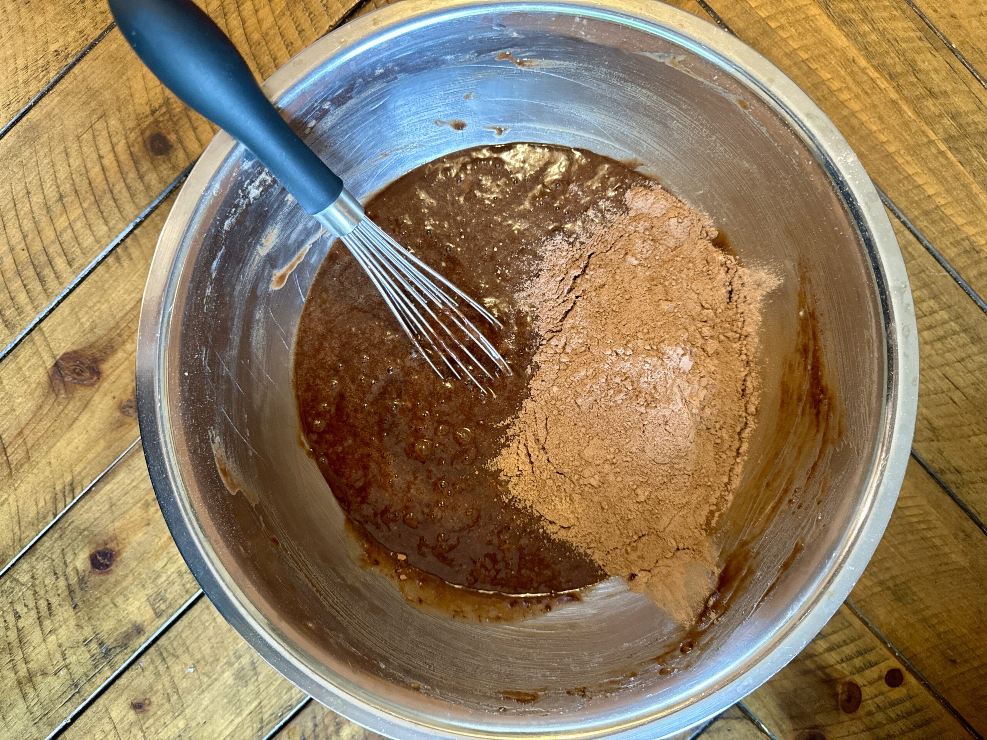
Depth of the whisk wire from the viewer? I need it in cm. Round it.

Around 32 cm.

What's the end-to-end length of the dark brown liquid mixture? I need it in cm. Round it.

Around 19 cm.

